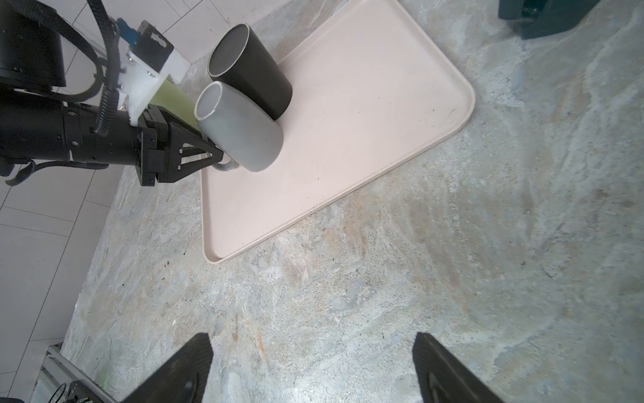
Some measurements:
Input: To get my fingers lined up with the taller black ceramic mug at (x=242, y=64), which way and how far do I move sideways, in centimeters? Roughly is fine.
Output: 8 centimeters left
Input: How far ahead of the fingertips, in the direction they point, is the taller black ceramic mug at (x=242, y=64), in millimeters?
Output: 285 millimeters
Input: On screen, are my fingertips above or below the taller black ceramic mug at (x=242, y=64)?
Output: below
